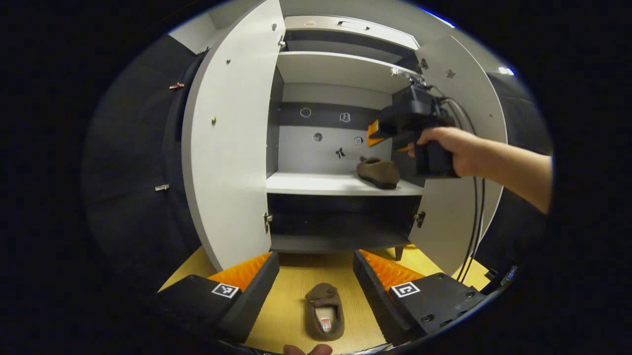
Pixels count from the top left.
Quick one: depth of the spot at (x=256, y=235)? Reply in plain English. Measured from the camera, the spot at (x=256, y=235) is 315 millimeters away.
Along the viewing direction, how far away is the spot at (x=196, y=116)? Reply in plain English. From the lens, the spot at (x=196, y=116) is about 109 millimeters away.
Could you estimate how far the spot at (x=307, y=62) is from the camera? Reply in plain English. From where the picture was taken, the spot at (x=307, y=62) is about 386 millimeters away.
Depth estimate for the spot at (x=240, y=110), please. Reply in plain English. The camera is separated from the spot at (x=240, y=110) by 203 millimeters.
What is the distance between the camera and the spot at (x=303, y=262)? Reply in plain English. From the lens, the spot at (x=303, y=262) is about 513 millimeters away.
Tell me the distance from the viewpoint to the spot at (x=258, y=83). Reply in plain English. Looking through the camera, the spot at (x=258, y=83) is about 245 millimeters away.
Please report the distance between the lens and the spot at (x=324, y=275). Reply in plain English. The photo places the spot at (x=324, y=275) at a depth of 444 millimeters.
How far is the spot at (x=324, y=275) located from the spot at (x=307, y=62)? Reply in plain English. The segment joining the spot at (x=324, y=275) and the spot at (x=307, y=62) has a length of 814 millimeters.
